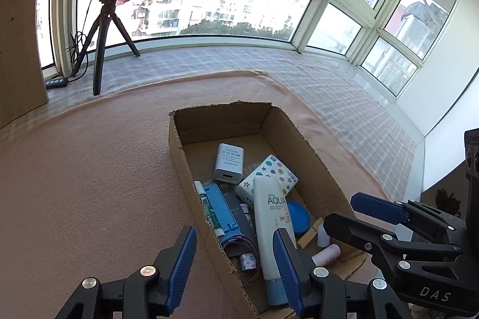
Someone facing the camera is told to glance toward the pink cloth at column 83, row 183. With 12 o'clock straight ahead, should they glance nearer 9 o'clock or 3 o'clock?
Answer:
3 o'clock
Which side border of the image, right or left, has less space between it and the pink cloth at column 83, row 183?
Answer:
left
